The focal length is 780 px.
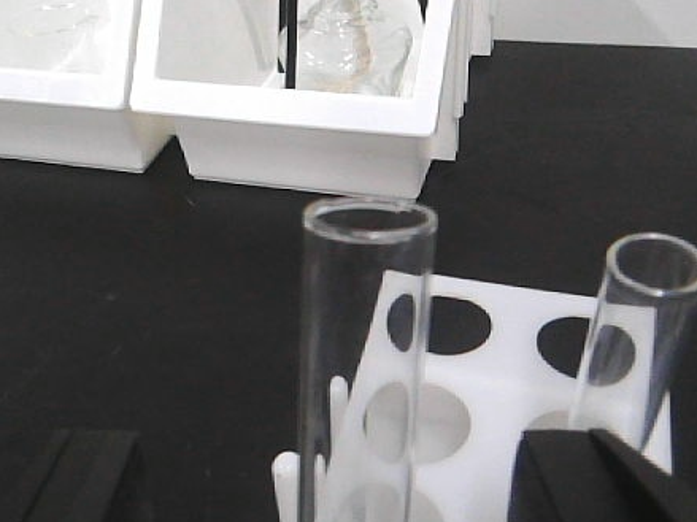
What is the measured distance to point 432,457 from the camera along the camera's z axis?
16.7 centimetres

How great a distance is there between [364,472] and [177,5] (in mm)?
346

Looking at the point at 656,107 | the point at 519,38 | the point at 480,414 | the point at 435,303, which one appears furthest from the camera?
the point at 519,38

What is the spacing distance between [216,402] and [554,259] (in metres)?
0.169

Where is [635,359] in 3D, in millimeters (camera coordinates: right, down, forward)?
(48, 17, 134)

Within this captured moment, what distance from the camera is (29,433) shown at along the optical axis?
30.2 cm

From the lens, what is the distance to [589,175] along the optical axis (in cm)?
42.2

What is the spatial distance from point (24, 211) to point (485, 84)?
0.951 feet

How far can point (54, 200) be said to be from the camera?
0.432 meters

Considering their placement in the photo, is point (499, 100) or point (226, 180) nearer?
point (226, 180)

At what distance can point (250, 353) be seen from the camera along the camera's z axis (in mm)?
330

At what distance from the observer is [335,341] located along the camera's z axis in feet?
0.356

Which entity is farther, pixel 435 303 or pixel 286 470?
pixel 435 303

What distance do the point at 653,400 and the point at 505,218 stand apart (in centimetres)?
26.2

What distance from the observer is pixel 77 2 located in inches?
22.31

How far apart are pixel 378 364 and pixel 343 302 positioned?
0.013 metres

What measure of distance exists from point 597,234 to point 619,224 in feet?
0.046

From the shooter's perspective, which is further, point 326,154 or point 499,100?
point 499,100

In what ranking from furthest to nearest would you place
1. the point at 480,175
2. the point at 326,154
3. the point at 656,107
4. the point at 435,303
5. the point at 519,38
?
the point at 519,38 → the point at 656,107 → the point at 480,175 → the point at 326,154 → the point at 435,303

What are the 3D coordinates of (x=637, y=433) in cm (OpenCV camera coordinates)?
(5.2, 3.1, 14.5)

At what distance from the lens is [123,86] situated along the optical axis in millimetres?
396

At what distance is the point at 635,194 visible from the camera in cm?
40.8

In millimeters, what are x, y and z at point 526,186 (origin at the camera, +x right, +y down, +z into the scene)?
(93, -39, 417)
